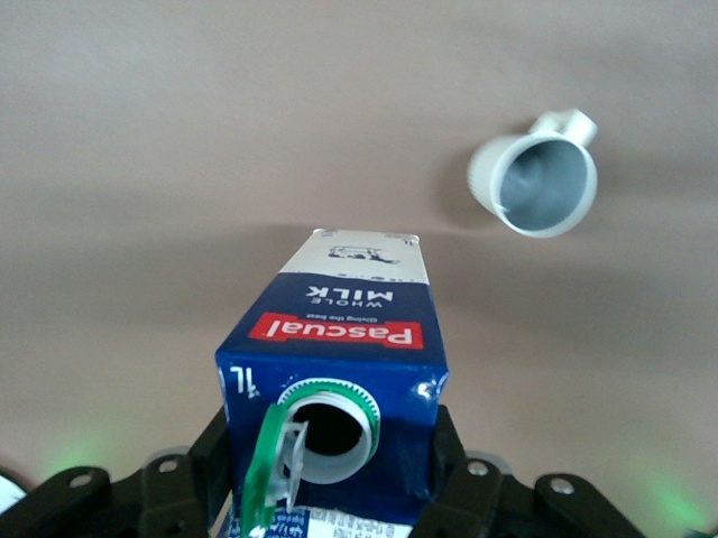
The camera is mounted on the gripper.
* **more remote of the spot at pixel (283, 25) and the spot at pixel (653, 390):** the spot at pixel (653, 390)
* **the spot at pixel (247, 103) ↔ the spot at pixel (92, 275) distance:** 25.4 cm
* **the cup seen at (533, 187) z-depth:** 43.1 cm
